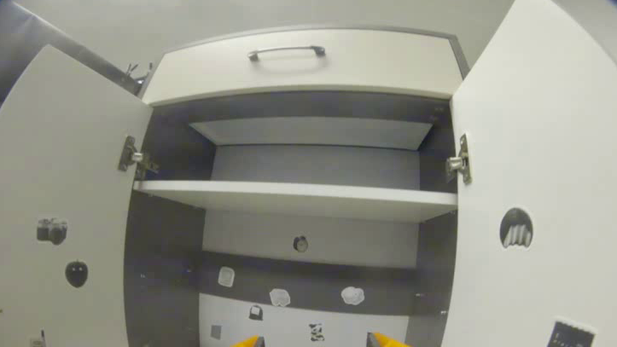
(1) Distance of the spot at pixel (452, 156) from the lens?
Solution: 35.7 cm.
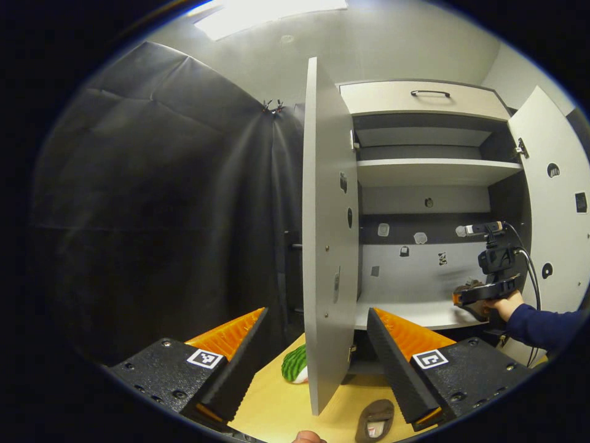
(2) Distance of the handle at (431, 93) from the lens?
Solution: 30.7 cm.
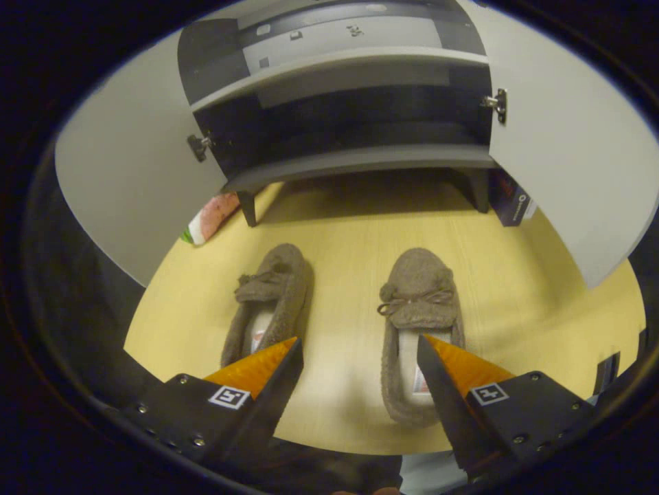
(3) Distance of the pale wooden floor at (535, 288) from the lens?
Solution: 20.5 cm.
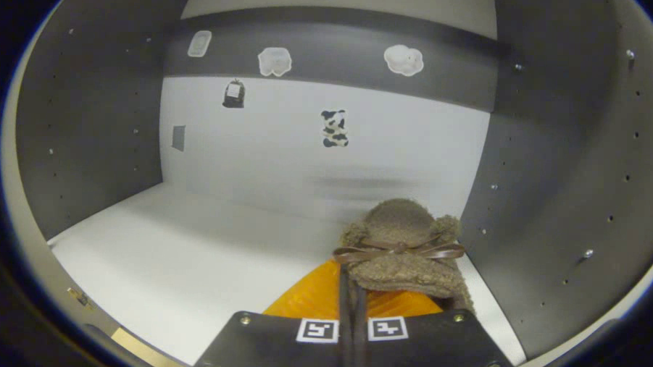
(4) Distance of the cabinet shelf at (189, 247) from the lens?
Solution: 24.2 cm.
